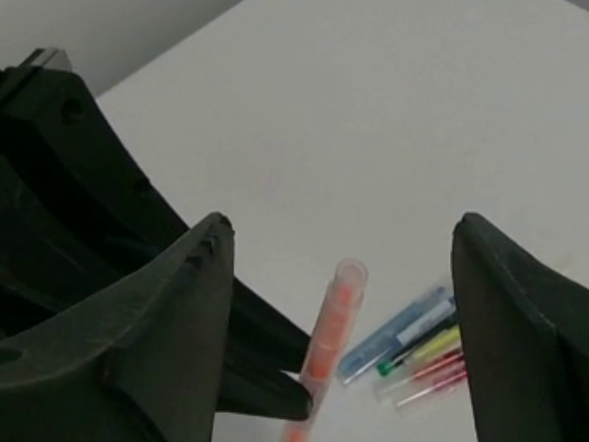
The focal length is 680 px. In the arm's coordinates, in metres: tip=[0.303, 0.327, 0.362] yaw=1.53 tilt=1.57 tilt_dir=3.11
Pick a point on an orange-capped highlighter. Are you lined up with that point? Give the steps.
Orange-capped highlighter: pixel (340, 305)
Where the gripper would land if it went straight down: (357, 279)
Offset right in the image ~ -0.006 m
Offset up in the image ~ -0.001 m
Image right, in the arm's axes = (cos(yaw), sin(yaw)) = (cos(1.53), sin(1.53)) = (0.041, 0.999)
Image up, in the arm's axes = (-sin(yaw), cos(yaw)) = (-0.999, 0.041)
Move = offset right * image right + offset up * image up = -0.006 * (0.041, 0.999) + (-0.001) * (-0.999, 0.041) = (0.001, -0.006) m
Target = tip + move = (0.303, 0.327) + (0.001, -0.006) = (0.304, 0.321) m
Length of the move = sqrt(0.001**2 + (-0.006)**2) = 0.006 m
Lined up (within 0.02 m)? 0.006 < 0.02, so yes
